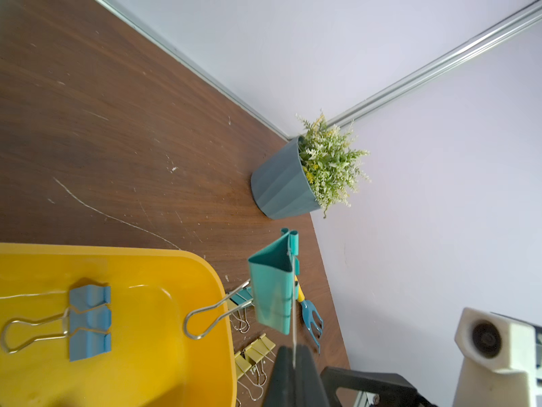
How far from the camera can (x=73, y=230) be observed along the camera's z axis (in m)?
0.22

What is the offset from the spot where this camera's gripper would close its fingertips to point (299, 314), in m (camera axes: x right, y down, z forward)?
(0.052, 0.159, 0.364)

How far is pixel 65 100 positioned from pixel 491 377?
0.42 meters

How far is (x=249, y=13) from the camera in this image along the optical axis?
39.6 cm

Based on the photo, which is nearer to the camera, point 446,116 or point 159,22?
point 159,22

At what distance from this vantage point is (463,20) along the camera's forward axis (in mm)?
490

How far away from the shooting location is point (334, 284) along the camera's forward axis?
0.67 m

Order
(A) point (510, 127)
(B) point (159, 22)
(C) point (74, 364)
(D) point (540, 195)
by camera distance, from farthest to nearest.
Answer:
(A) point (510, 127) > (D) point (540, 195) > (B) point (159, 22) > (C) point (74, 364)

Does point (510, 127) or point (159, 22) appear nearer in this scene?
point (159, 22)

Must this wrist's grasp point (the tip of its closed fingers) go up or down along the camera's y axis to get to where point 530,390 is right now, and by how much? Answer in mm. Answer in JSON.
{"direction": "down", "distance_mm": 40}

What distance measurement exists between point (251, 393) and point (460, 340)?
272mm

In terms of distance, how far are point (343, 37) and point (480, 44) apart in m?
0.36

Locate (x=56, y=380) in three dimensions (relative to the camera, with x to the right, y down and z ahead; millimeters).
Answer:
(-156, 121, 173)

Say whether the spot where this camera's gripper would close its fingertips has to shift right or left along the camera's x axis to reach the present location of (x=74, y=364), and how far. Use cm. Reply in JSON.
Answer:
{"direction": "left", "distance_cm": 16.1}

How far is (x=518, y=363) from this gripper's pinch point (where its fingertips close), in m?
0.14

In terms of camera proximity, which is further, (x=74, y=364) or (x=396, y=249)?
(x=396, y=249)

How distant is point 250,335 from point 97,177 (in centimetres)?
26.8

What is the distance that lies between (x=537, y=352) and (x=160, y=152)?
0.40 m

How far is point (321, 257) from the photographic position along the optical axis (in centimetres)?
64.7

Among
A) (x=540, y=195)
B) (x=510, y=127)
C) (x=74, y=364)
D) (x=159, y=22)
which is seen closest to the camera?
(x=74, y=364)

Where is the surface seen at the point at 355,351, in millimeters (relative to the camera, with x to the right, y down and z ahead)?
(245, 398, 611)

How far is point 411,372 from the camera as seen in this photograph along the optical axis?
0.53 metres

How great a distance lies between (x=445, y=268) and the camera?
525 mm

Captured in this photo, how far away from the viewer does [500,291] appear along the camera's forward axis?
1.510ft

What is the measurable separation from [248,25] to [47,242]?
0.40 m

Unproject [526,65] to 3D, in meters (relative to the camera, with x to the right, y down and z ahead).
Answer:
(0.584, -0.296, 0.491)

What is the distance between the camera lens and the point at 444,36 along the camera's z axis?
1.702 ft
